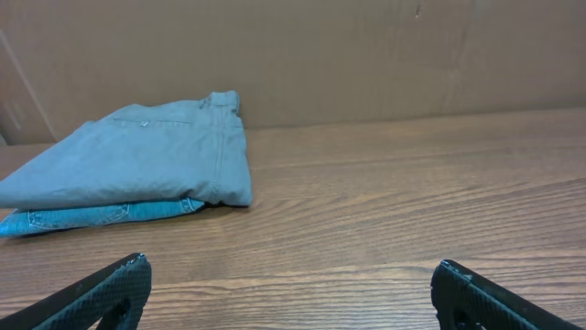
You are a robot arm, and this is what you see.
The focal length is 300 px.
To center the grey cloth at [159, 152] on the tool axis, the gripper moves 17.3 cm to the left and 8.1 cm down.
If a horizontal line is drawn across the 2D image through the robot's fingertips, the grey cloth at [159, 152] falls above it.
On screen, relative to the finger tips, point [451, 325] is lower.
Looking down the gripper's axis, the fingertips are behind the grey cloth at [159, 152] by 27.9 cm.
